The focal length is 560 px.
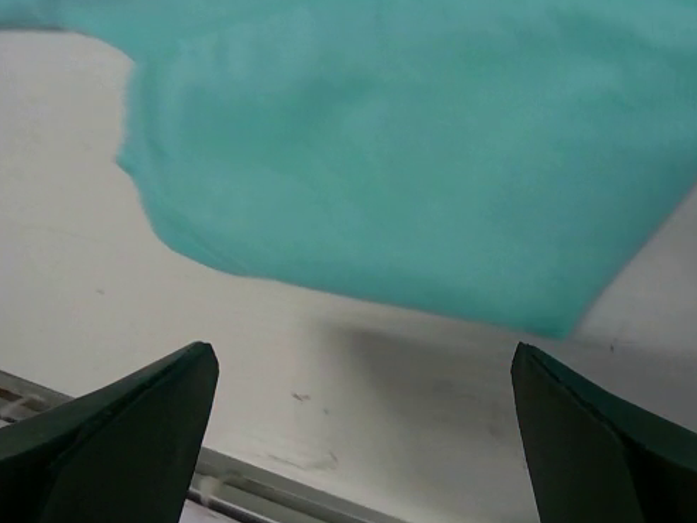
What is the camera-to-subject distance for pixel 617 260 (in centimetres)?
14.2

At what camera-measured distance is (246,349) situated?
22.3cm

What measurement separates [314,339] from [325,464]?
55mm

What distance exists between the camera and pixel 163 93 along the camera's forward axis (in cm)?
20.6

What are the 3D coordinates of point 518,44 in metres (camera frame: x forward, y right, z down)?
(0.141, 0.043, -0.055)

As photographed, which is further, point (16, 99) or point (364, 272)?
point (16, 99)

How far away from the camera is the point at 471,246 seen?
162mm

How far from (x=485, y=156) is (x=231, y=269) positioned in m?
0.108

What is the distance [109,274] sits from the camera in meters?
0.253

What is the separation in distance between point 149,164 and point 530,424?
0.169 m

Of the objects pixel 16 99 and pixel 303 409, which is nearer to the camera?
pixel 303 409

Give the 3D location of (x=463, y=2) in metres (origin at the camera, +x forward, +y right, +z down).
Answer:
(0.145, 0.030, -0.067)

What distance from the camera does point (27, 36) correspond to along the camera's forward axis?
0.766 feet

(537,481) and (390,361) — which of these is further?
(390,361)

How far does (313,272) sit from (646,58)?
0.118m

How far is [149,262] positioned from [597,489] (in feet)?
0.649

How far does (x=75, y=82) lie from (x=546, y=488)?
8.74 inches

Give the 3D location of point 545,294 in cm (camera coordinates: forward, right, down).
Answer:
(15.5, 5.6, 1.0)

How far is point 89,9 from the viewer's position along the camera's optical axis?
21.2 cm

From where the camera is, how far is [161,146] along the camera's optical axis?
8.42 inches

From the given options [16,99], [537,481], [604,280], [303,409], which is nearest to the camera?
[537,481]

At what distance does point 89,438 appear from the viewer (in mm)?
88

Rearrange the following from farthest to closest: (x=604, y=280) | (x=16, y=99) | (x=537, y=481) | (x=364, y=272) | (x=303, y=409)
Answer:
1. (x=16, y=99)
2. (x=303, y=409)
3. (x=364, y=272)
4. (x=604, y=280)
5. (x=537, y=481)
